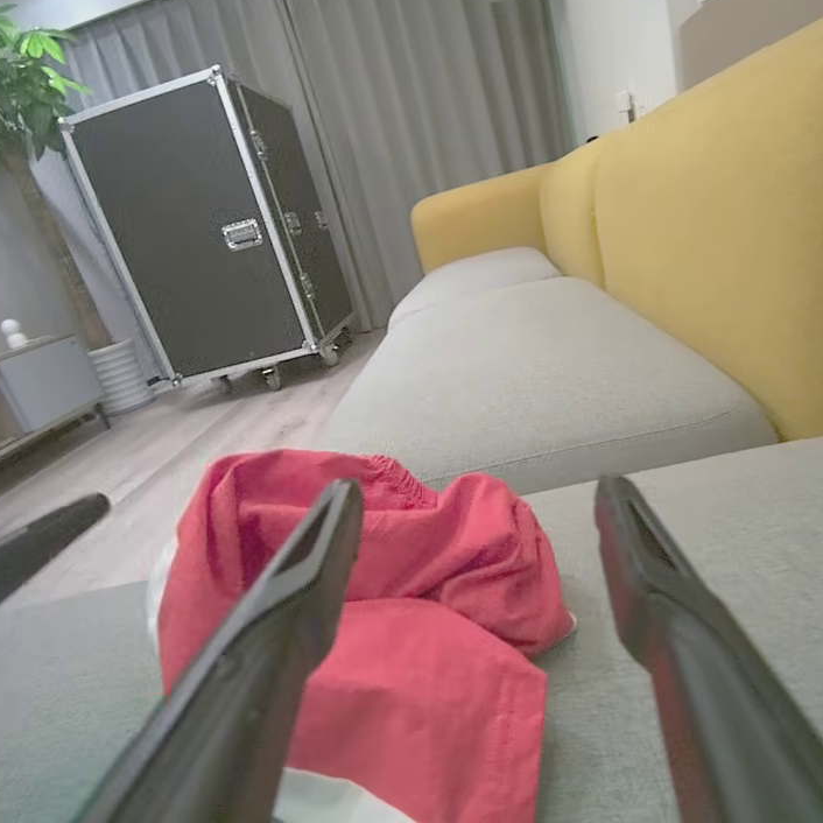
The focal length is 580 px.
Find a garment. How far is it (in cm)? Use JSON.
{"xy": [426, 693], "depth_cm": 21.1}
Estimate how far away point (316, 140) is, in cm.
321.0
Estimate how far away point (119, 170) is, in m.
2.290
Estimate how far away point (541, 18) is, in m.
2.990
